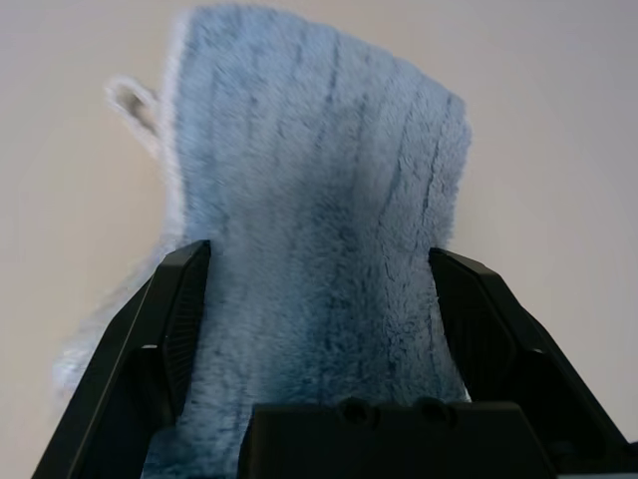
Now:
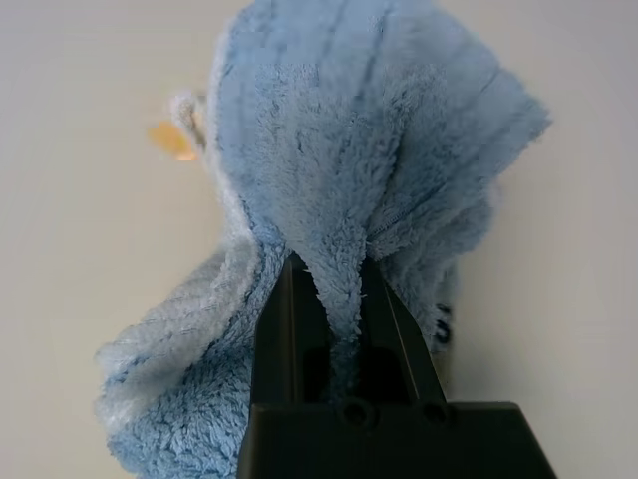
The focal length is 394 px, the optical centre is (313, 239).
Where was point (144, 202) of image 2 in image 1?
out of view
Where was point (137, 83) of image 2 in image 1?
out of view
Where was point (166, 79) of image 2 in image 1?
out of view
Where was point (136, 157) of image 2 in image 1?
out of view
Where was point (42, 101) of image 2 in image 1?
out of view
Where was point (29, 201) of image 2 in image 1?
out of view
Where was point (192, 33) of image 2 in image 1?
out of view
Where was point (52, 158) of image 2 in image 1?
out of view
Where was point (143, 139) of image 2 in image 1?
out of view
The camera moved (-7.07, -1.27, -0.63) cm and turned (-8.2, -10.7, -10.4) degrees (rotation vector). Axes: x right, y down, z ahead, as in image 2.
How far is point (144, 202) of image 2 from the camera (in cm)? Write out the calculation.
In image 1: out of view, so can't triangulate
Estimated depth ≈ 18.9 cm
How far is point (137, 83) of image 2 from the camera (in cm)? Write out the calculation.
In image 1: out of view, so can't triangulate
Estimated depth ≈ 19.5 cm
